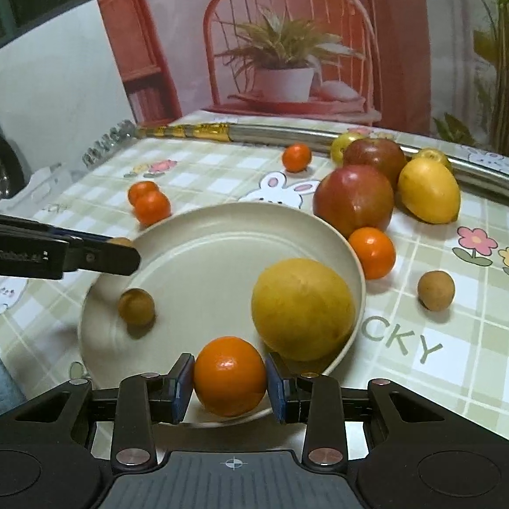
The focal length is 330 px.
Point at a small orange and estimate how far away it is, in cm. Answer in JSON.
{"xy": [229, 368], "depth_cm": 12.5}
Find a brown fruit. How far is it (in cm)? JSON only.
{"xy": [353, 198], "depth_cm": 22.8}
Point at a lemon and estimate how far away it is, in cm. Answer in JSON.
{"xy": [428, 190], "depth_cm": 23.0}
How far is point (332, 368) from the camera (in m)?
0.156
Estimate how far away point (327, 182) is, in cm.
24.4
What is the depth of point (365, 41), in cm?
48.6
